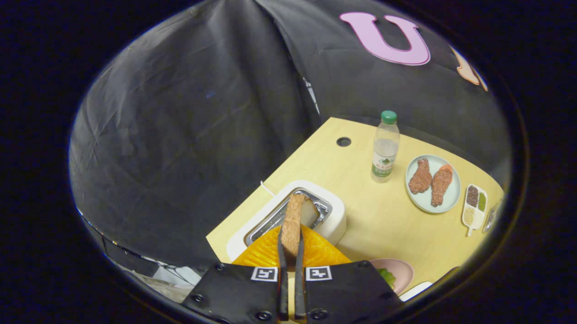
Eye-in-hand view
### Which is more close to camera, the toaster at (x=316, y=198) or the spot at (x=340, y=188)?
toaster at (x=316, y=198)

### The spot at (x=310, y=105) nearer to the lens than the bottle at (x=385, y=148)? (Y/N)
N

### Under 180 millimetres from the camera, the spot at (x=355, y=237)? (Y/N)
N

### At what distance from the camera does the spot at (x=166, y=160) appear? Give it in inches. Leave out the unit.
17.5

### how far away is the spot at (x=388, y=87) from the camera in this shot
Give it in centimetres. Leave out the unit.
39.3

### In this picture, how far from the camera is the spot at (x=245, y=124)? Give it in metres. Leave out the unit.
0.590

